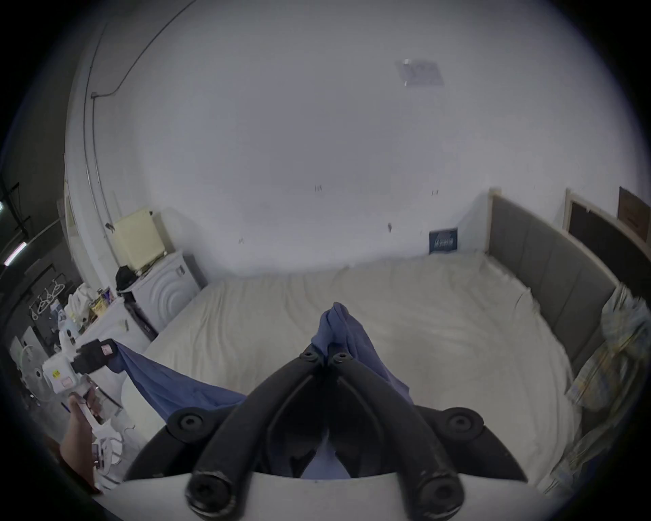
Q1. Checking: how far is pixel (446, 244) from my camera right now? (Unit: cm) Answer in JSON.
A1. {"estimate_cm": 97.1}

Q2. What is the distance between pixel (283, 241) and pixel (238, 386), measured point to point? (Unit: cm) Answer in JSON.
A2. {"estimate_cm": 86.7}

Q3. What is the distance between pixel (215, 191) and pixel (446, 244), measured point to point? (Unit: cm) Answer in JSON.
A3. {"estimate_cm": 150.1}

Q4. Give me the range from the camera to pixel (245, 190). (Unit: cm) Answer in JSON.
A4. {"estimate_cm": 107.8}

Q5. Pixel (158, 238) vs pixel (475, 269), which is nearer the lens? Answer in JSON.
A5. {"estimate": "pixel (475, 269)"}

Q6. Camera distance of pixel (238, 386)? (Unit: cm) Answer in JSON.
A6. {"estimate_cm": 54.6}

